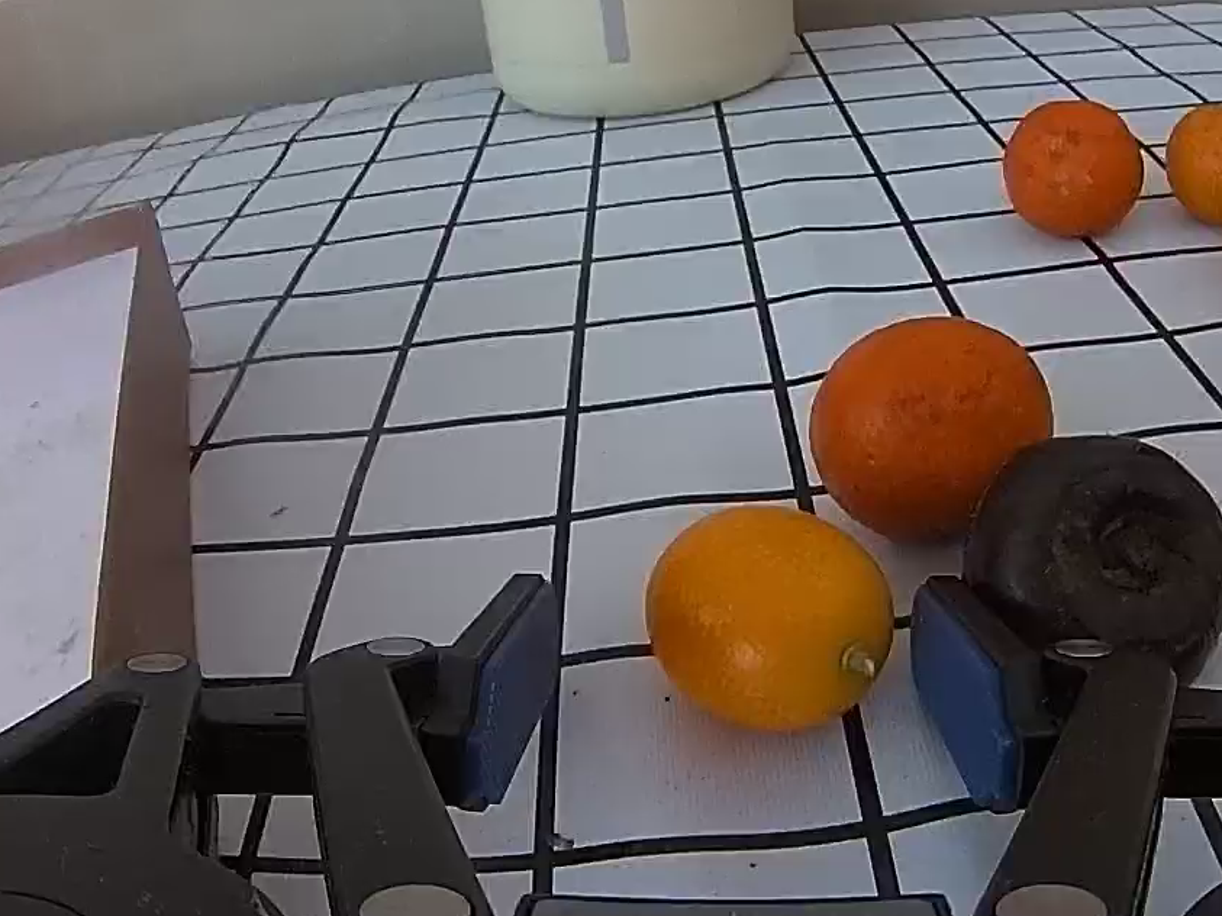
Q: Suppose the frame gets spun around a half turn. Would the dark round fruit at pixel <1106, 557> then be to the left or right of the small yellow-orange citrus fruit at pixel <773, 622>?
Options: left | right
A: left
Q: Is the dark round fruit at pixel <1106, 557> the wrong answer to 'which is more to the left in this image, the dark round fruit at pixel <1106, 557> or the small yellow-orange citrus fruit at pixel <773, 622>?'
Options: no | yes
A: yes
